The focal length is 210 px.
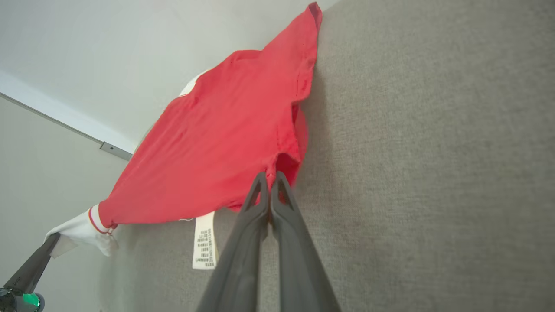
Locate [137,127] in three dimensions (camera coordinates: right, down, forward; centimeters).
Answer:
(-60.9, -20.0, 93.4)

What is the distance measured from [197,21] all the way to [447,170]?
604mm

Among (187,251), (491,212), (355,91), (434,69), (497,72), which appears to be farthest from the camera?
(187,251)

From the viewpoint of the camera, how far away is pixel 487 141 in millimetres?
104

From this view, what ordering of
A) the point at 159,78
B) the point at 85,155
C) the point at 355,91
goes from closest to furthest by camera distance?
the point at 355,91
the point at 159,78
the point at 85,155

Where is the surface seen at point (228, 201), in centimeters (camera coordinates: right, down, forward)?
(-4.2, 2.5, 18.9)

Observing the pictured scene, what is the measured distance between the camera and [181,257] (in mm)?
218

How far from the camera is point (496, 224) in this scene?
0.292 ft

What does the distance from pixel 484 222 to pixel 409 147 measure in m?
0.05

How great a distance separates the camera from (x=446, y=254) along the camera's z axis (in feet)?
0.31

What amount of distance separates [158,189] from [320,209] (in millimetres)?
226

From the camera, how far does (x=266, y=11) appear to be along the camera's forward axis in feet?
1.50

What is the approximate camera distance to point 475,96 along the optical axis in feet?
0.38

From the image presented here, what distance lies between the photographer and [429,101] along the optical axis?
0.13m

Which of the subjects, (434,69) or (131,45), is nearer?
(434,69)

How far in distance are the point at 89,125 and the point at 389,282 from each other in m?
1.34

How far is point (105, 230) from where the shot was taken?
287 millimetres

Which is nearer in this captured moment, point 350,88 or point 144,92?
point 350,88

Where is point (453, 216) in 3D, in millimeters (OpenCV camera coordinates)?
(86, 21, 100)

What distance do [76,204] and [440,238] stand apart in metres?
1.40

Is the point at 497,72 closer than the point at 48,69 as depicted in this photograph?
Yes

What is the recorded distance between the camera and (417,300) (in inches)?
3.74

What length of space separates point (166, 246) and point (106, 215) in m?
0.12
